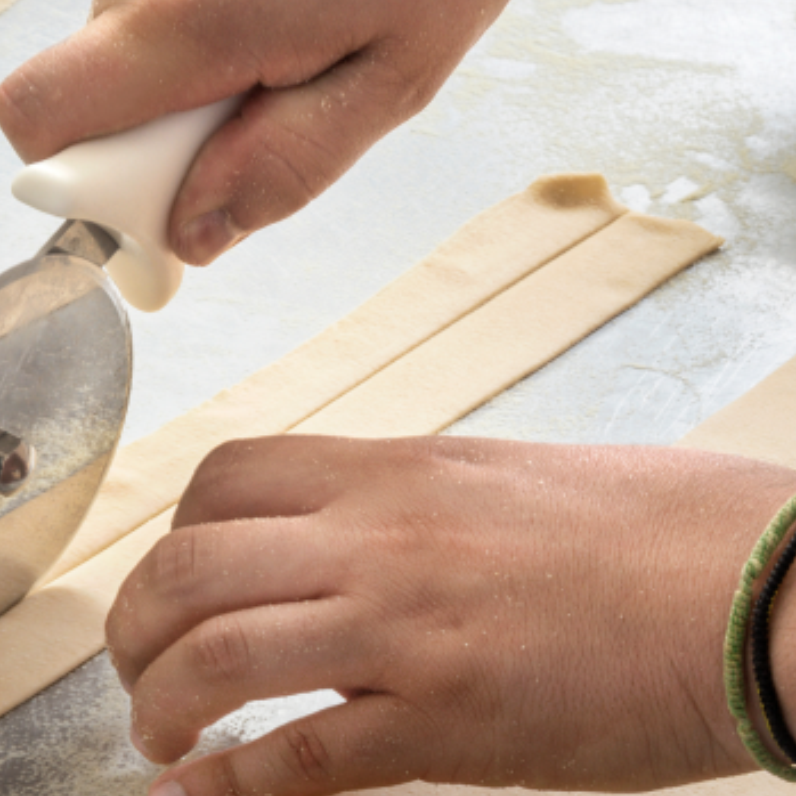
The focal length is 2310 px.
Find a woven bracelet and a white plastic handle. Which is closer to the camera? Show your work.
Woven bracelet: at (744, 623), depth ≈ 46.1 cm
White plastic handle: at (128, 195), depth ≈ 52.8 cm
Depths: 46.1 < 52.8
Closer: woven bracelet
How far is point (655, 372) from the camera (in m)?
0.672
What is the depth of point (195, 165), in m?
0.543
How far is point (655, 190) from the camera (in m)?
0.763
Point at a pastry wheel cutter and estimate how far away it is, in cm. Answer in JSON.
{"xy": [21, 395], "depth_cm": 53.7}
